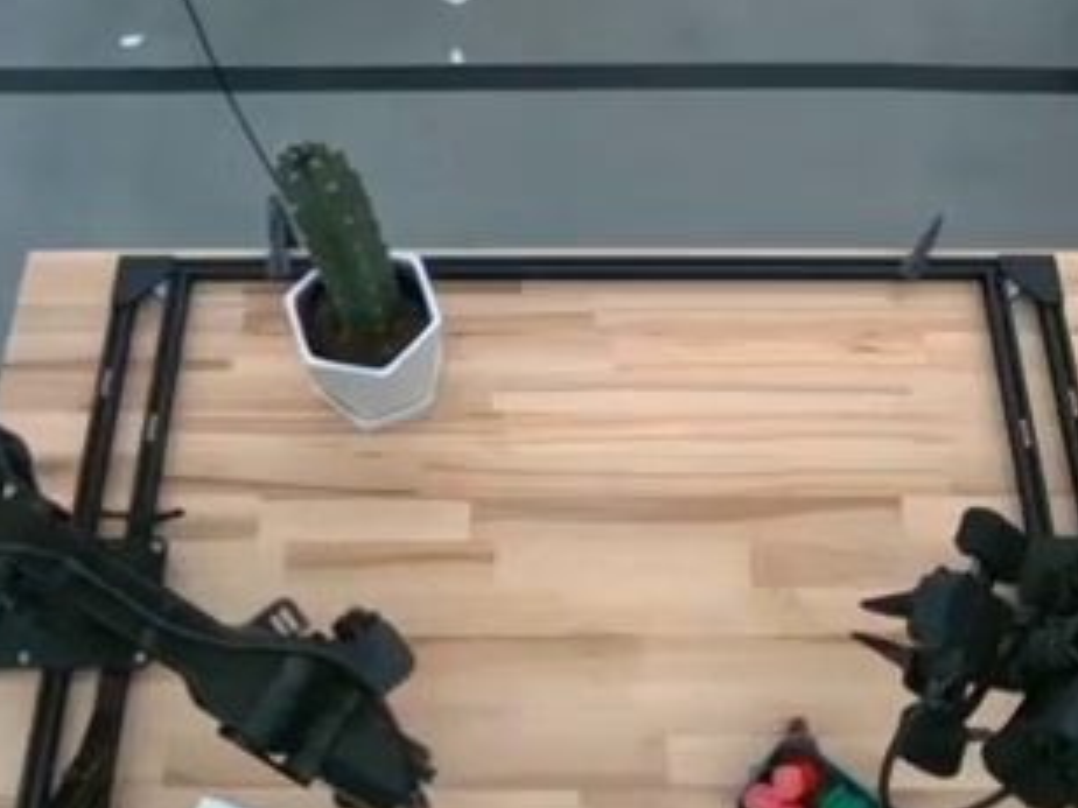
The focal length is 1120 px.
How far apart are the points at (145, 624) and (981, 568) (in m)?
0.567
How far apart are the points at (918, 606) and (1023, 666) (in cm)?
7.5
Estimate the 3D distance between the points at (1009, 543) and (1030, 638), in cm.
8.8
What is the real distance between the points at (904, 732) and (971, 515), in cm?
16.1
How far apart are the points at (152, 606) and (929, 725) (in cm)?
50.8
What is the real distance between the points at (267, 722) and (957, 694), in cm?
46.3
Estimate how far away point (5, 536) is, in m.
0.639
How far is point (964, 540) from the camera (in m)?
0.791
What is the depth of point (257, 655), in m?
0.704
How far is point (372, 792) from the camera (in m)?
0.755
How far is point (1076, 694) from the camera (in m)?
0.669
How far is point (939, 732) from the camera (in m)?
0.747
